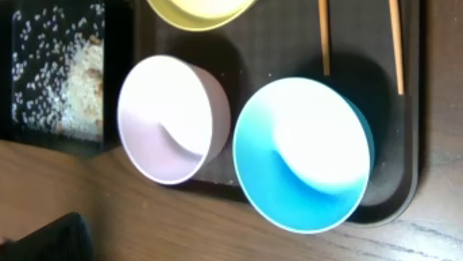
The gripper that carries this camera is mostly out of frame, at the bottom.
Should the TCP slide left or right to align with the pale yellow plate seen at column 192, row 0?
left
